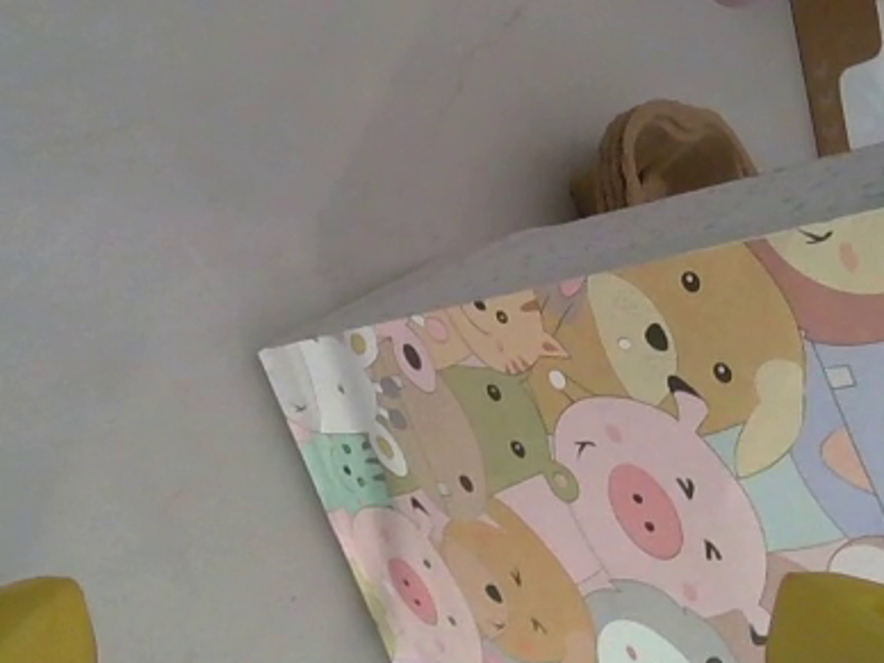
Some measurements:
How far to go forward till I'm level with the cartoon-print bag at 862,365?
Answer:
Approx. 0.080 m.
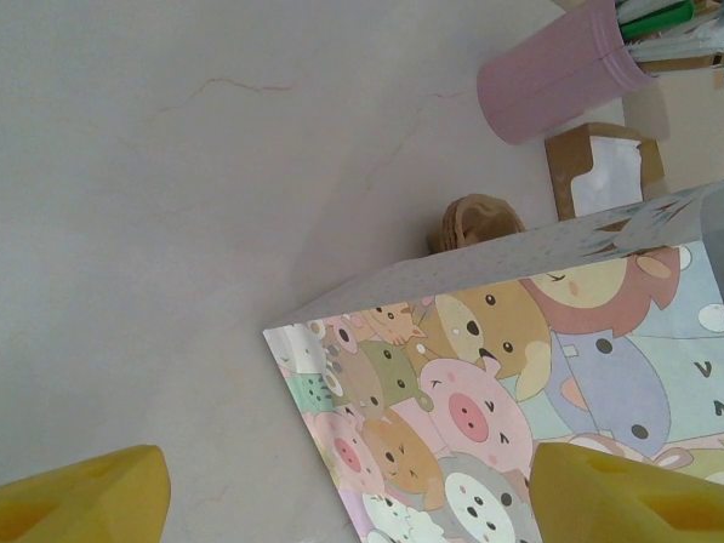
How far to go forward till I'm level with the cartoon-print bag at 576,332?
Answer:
Approx. 0.082 m.
